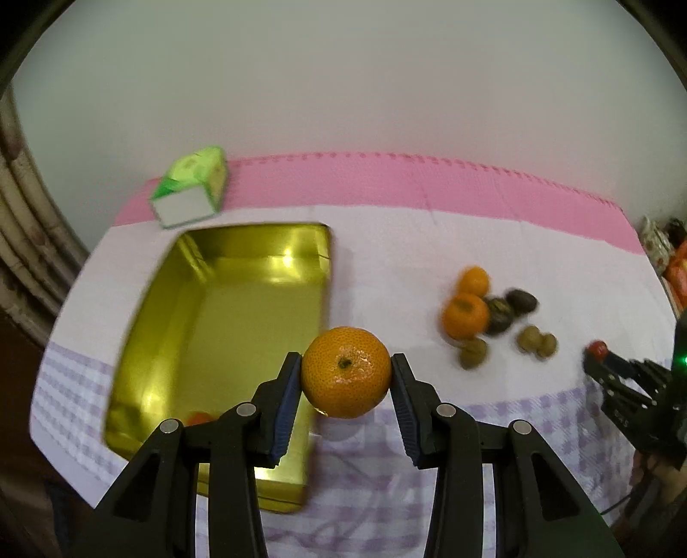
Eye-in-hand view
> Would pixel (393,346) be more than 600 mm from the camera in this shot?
No.
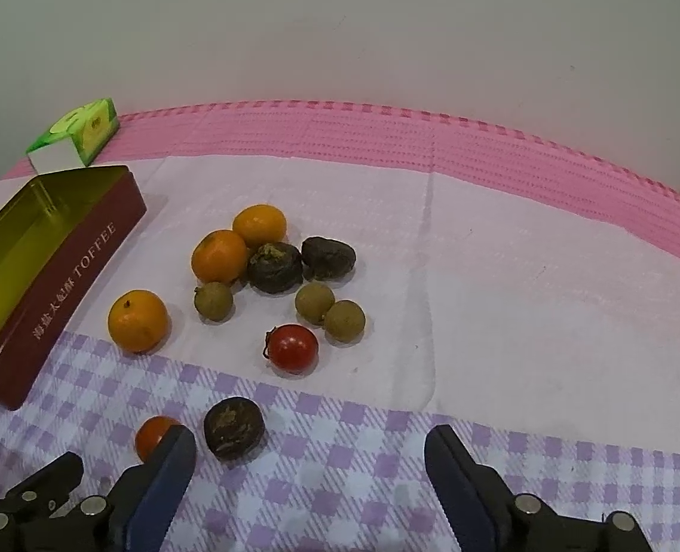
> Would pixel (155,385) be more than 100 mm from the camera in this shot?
Yes.
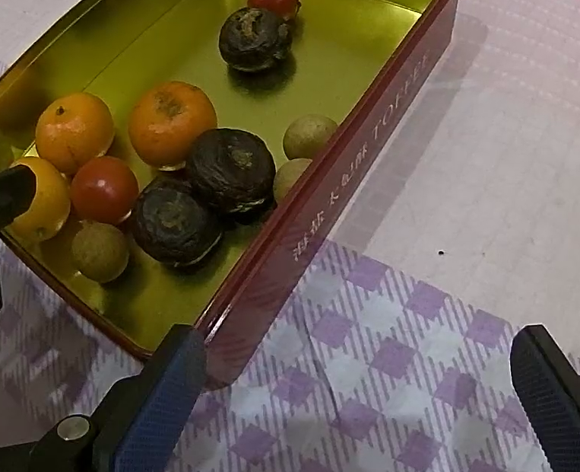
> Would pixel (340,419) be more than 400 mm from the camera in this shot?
No.
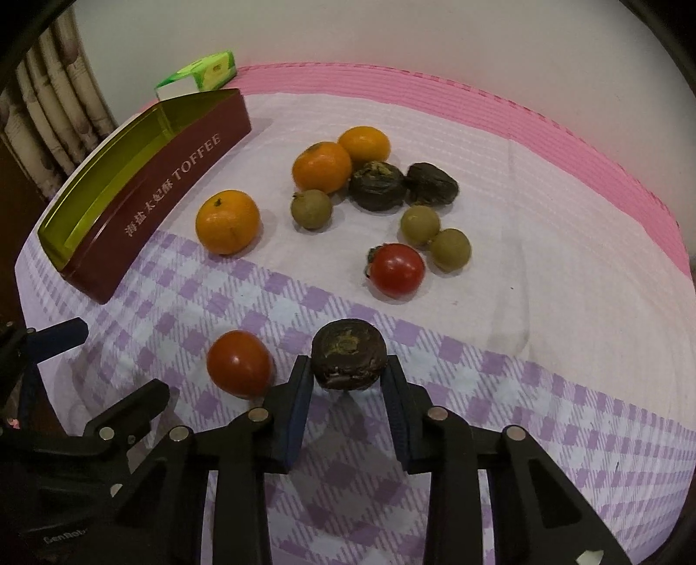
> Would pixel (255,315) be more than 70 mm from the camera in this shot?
Yes.
